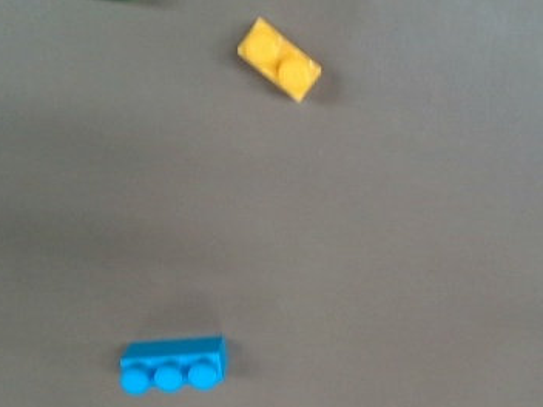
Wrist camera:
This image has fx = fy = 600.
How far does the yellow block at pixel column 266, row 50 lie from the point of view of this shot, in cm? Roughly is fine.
Somewhere near 45 centimeters.
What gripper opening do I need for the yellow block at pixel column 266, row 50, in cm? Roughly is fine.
Around 3 centimeters, I'd say.
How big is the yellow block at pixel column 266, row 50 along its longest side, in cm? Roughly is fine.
It's about 6 centimeters long.
